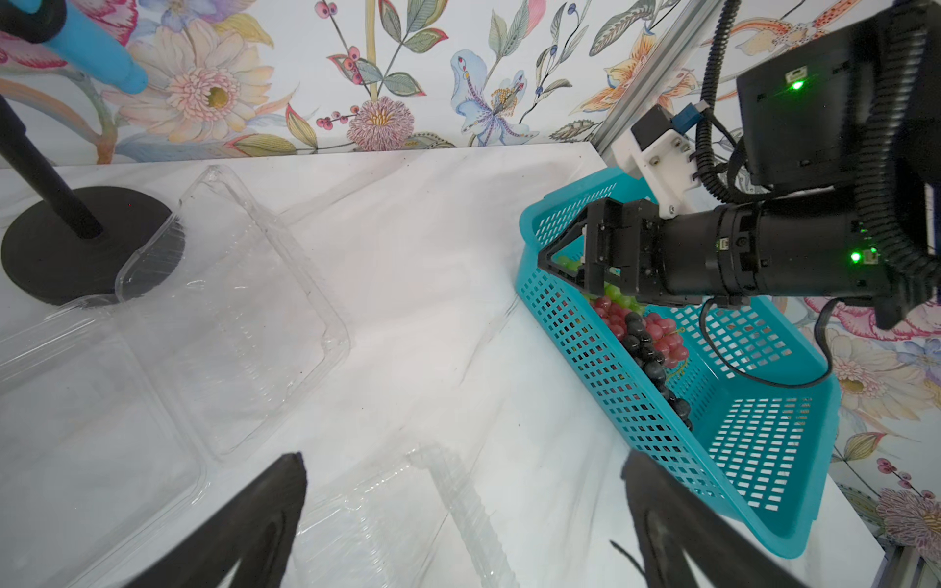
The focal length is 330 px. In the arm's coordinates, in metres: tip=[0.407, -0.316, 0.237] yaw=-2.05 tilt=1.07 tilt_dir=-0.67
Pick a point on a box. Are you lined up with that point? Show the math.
Box: at (387, 519)
Going straight down, the gripper lands at: (378, 499)
Gap right in the picture ≈ 0.010 m
Gap up in the picture ≈ -0.013 m
Picture right, in the arm's axes = (cos(yaw), sin(yaw)) = (cos(-2.05), sin(-2.05)) = (-0.461, -0.887)
Picture up, in the arm's axes = (-sin(yaw), cos(yaw)) = (0.887, -0.461)
Move = gap right * picture right + gap up * picture up = 0.010 * (-0.461, -0.887) + (-0.013) * (0.887, -0.461) = (-0.016, -0.003) m
New position = tip + move = (0.407, -0.316) + (-0.016, -0.003) = (0.391, -0.319) m
Distance to move = sqrt((-0.016)^2 + (-0.003)^2) = 0.016 m
Lined up (within 0.02 m)? 0.016 < 0.02, so yes
